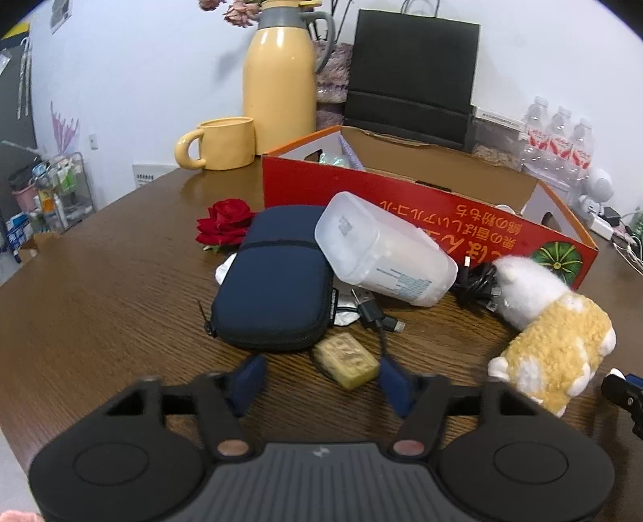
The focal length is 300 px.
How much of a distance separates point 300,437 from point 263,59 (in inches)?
20.97

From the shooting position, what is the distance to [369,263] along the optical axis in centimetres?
16.4

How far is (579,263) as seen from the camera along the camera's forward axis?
19.3 cm

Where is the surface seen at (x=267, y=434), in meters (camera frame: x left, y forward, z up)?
(0.028, 0.138, -0.073)

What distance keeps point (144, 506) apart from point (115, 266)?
0.27m

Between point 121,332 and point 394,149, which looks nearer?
point 121,332

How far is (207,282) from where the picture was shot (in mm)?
225

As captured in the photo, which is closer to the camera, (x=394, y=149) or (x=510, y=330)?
(x=510, y=330)

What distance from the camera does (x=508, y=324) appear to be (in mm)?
205

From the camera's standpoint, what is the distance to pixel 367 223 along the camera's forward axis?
17.2cm

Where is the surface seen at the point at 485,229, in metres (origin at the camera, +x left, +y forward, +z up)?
(-0.135, 0.219, 0.050)

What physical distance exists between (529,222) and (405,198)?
10.8cm

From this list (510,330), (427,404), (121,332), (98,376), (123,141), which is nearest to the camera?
(427,404)

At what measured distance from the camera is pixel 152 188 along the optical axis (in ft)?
1.27

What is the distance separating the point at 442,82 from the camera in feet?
1.43

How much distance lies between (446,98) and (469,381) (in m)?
0.53

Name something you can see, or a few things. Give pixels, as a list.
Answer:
- black cable (378,317)

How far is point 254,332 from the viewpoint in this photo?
0.511ft
